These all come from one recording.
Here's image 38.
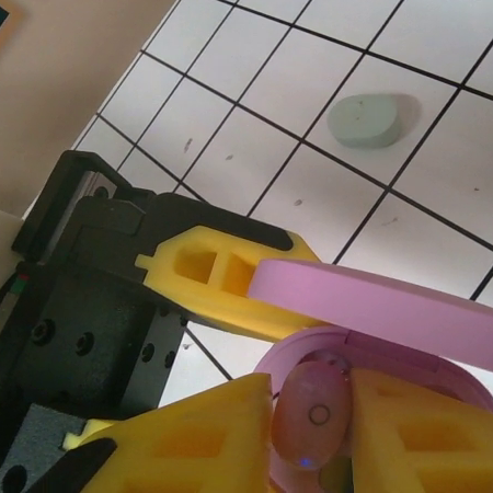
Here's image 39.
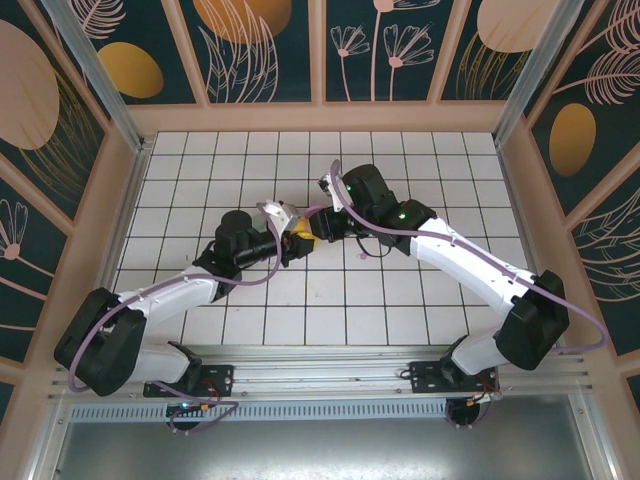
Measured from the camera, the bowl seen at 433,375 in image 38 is 0.094 m away.
